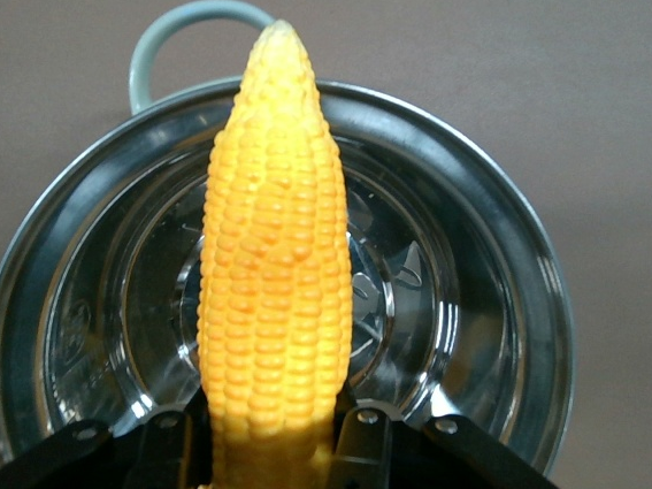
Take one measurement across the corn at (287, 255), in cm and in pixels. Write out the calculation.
True size: about 4.1 cm
Edges: (201, 255), (348, 255)
Size in pixels = 348 - 201 = 147 px
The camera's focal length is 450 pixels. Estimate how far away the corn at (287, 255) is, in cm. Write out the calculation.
Distance from the camera = focal length * true size / size in pixels = 450 * 4.1 / 147 = 12.6 cm
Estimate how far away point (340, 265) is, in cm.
12.4
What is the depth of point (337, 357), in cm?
12.1
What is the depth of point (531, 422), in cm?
18.7
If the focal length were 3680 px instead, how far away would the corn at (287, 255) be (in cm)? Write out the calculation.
Distance from the camera = focal length * true size / size in pixels = 3680 * 4.1 / 147 = 102.6 cm
